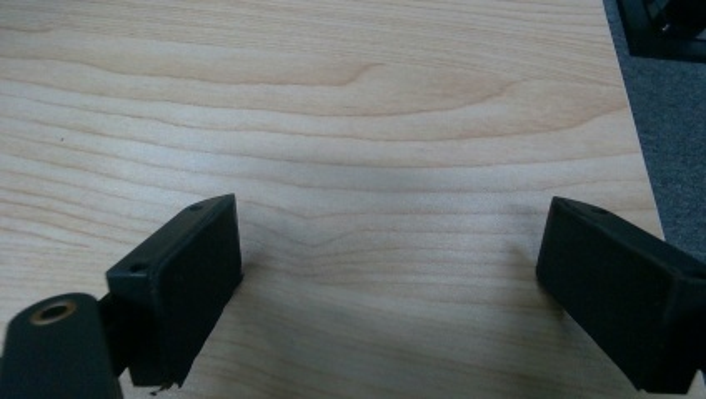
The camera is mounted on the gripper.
The camera sees the spot at pixel column 125, row 185 at a depth of 11 cm.
The estimated depth of the spot at pixel column 320, row 211 from the camera is 11 cm.
Of the spot at pixel column 129, row 310 and the spot at pixel column 270, row 318, the one in front from the camera's view is the spot at pixel column 129, row 310.
The spot at pixel column 398, row 152 has a depth from the camera of 12 cm.
Between the spot at pixel column 37, row 235 and the spot at pixel column 573, row 102, the lens is nearest to the spot at pixel column 37, row 235.
